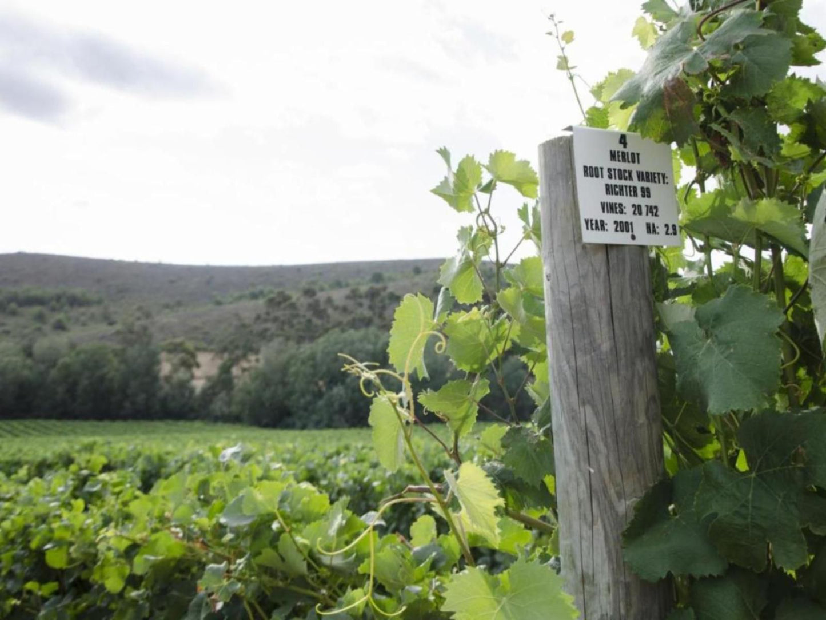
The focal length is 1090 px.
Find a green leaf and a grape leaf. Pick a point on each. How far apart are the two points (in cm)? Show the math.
Green leaf: at (743, 219), depth ≈ 113.8 cm
Grape leaf: at (729, 350), depth ≈ 108.6 cm
Difference across the image ≈ 13.8 cm
Depth difference = 113.8 - 108.6 = 5.2 cm
Total distance = √(difference across the image² + depth difference²) = √(13.8² + 5.2²) = 14.7 cm
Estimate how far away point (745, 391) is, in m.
1.057
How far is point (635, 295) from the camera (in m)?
1.220
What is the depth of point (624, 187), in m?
1.239
